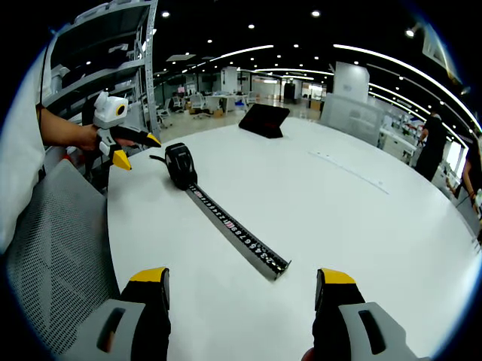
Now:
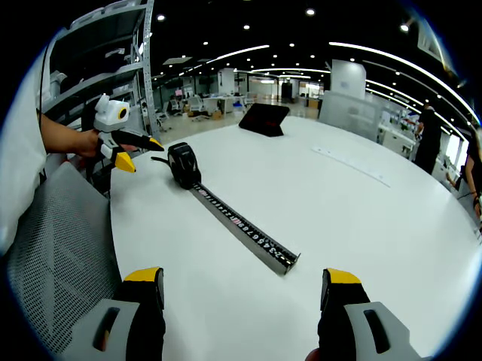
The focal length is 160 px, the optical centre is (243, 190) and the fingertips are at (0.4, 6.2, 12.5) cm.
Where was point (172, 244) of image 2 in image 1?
[166, 245]
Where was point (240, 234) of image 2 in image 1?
[233, 238]
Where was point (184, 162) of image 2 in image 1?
[180, 163]
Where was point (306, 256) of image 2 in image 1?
[297, 263]
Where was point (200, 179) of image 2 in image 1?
[196, 180]
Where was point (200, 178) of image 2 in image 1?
[196, 179]
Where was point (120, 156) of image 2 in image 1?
[117, 155]
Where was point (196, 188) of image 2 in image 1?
[192, 189]
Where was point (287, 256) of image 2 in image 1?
[278, 262]
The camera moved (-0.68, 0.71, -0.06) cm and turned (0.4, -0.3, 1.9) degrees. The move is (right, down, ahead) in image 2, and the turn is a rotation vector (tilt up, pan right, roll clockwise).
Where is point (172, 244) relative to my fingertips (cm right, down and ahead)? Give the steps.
Same point in image 1: (166, 245)
Lens distortion: too large to triangulate
Estimated depth ≈ 20.3 cm
Right of the camera ≈ -10.2 cm
Down from the camera ≈ 7.7 cm
From the fingertips = (right, down, depth) - fingertips = (-10.2, 7.7, 20.3) - (0.4, 6.2, 12.5) = (-10.6, 1.5, 7.8) cm
Between the fingers? no
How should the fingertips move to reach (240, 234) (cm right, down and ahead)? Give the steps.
Same point in image 1: (233, 238)
Lens distortion: small
Corrected for the turn = (233, 238) rotated by (-0.4, 0.3, -1.9) degrees = (235, 239)
Shift in x = 235 - 240 = -5 px, too small to triangulate
Estimated depth ≈ 21.1 cm
Right of the camera = (x - centre x) · depth / focal length = (240 - 243) · 21.1 / 160 = -0.4 cm
Down from the camera = (y - centre y) · depth / focal length = (234 - 190) · 21.1 / 160 = 5.8 cm
From the fingertips = (right, down, depth) - fingertips = (-0.4, 5.8, 21.1) - (0.4, 6.2, 12.5) = (-0.8, -0.4, 8.6) cm
Between the fingers? no
